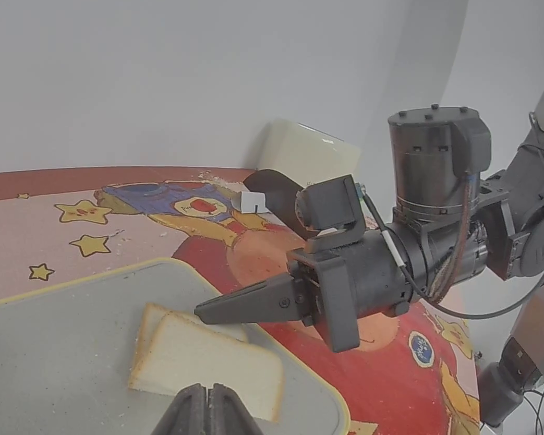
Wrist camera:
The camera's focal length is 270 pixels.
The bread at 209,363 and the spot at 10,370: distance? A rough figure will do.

4 in

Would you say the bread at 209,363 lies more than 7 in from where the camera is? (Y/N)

N

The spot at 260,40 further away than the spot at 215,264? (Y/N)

Y

